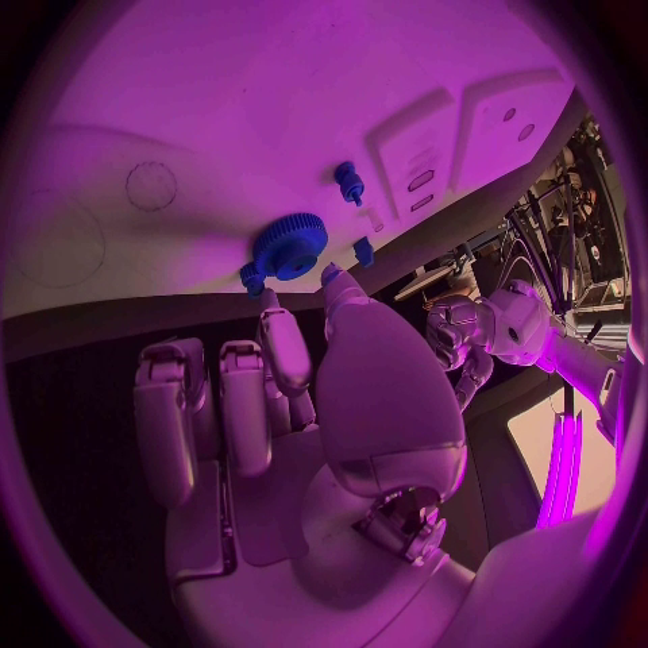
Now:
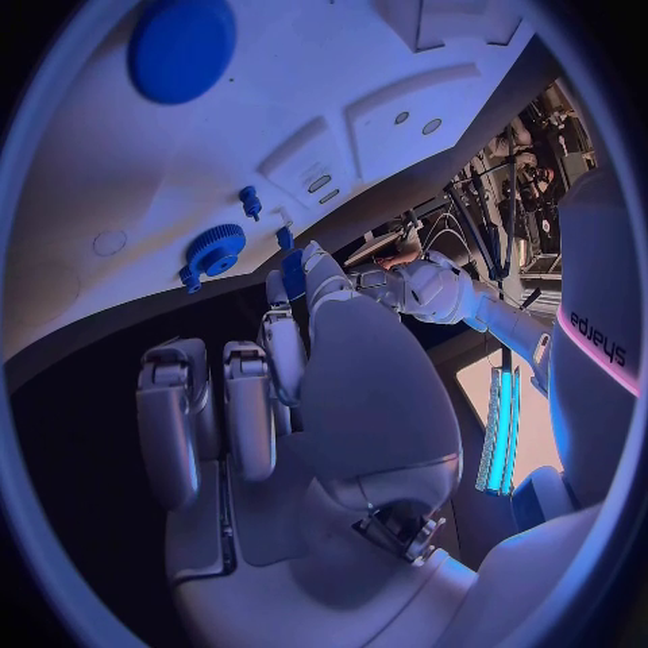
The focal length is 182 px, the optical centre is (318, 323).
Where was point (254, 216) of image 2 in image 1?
[355, 199]
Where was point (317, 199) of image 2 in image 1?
[411, 203]
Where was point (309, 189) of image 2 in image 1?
[410, 186]
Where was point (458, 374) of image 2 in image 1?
[510, 422]
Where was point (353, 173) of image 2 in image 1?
[448, 177]
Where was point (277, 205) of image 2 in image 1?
[366, 205]
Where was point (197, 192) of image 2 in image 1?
[289, 144]
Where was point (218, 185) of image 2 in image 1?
[316, 144]
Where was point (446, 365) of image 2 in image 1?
[496, 412]
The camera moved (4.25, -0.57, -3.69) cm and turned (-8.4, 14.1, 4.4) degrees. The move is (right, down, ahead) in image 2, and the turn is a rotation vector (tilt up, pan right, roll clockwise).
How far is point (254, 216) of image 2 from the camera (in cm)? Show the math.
Same point in image 1: (355, 199)
Lens distortion: too large to triangulate
Depth ~ 12.3 cm
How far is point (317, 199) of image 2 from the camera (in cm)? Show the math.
Same point in image 1: (411, 203)
Lens distortion: too large to triangulate
Depth ~ 17.8 cm
